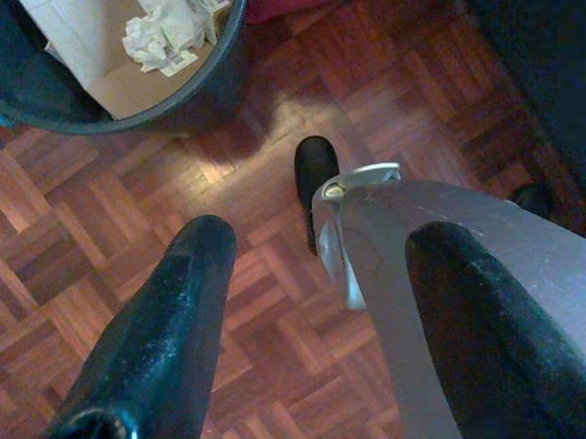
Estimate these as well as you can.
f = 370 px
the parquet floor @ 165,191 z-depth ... 61.2 centimetres
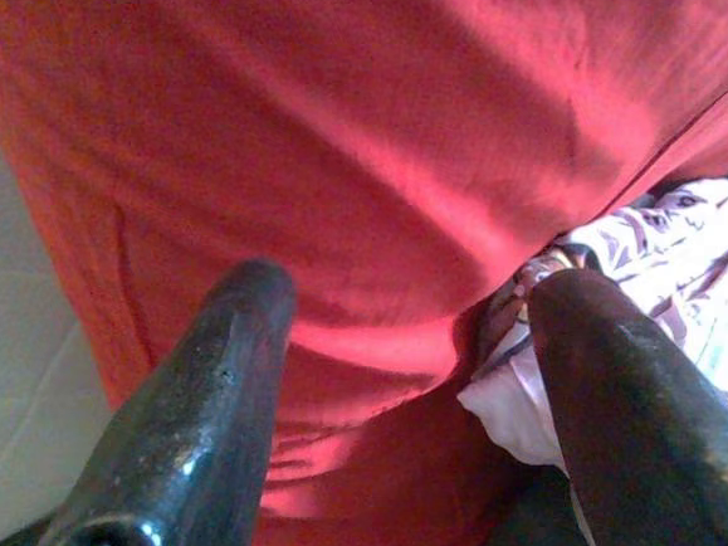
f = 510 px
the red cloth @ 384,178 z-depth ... 15.1 centimetres
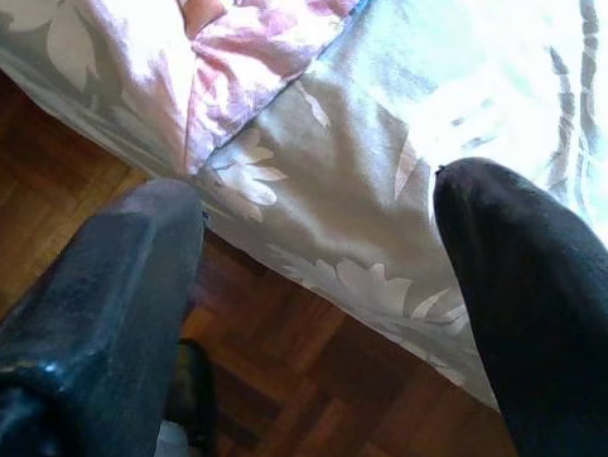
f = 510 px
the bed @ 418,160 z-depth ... 28.0 centimetres
